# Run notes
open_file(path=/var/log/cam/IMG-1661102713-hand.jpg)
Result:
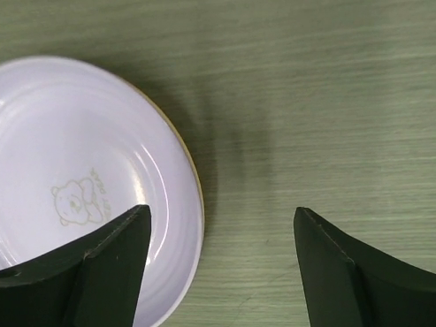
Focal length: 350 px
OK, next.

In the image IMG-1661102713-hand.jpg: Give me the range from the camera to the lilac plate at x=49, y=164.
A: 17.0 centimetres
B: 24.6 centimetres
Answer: B
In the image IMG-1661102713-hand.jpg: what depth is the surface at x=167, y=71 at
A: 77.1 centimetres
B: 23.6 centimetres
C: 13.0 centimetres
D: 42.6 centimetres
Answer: B
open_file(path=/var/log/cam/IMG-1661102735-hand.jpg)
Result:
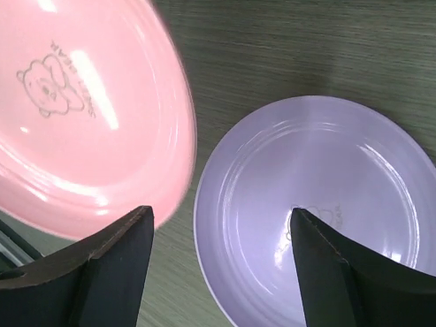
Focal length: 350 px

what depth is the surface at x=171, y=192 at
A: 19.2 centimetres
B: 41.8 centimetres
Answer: A
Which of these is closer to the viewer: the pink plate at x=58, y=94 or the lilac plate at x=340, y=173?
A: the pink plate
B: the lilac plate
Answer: A
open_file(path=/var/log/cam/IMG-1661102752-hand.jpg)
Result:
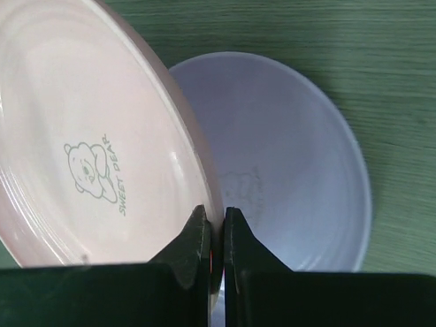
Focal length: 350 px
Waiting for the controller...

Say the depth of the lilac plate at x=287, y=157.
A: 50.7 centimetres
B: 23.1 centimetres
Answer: B
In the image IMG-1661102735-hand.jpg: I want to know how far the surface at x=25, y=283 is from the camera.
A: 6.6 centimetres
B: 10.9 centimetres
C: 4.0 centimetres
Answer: A
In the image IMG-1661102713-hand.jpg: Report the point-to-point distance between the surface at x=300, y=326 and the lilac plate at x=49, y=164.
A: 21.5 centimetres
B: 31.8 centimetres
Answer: A
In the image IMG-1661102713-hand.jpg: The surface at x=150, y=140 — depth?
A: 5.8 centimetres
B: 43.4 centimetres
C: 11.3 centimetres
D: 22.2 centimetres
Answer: D
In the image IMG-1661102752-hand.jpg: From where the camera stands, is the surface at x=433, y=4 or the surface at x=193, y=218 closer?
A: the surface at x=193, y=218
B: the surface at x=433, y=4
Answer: A
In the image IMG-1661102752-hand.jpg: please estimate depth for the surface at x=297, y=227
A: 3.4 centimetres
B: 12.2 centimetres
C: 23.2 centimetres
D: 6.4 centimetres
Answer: C
